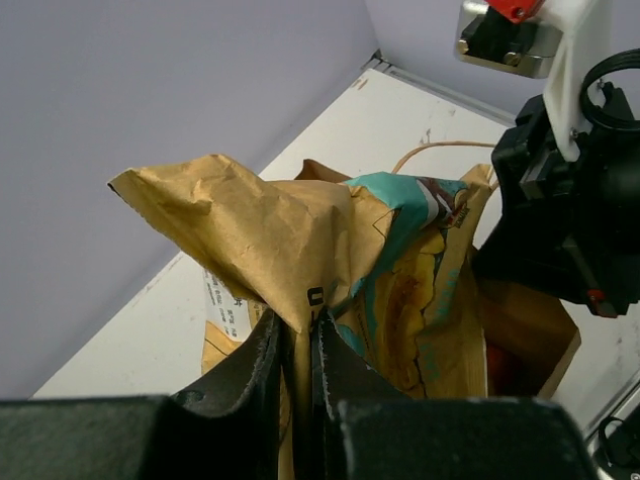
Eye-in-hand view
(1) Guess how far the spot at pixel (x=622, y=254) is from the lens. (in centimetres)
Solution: 17 cm
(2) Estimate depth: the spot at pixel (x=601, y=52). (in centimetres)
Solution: 16 cm
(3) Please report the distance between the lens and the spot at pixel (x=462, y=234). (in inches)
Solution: 9 in
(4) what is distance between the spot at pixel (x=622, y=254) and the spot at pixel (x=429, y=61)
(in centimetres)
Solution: 74 cm
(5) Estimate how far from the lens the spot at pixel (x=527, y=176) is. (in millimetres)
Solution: 162 mm
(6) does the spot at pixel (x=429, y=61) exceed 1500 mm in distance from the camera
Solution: No
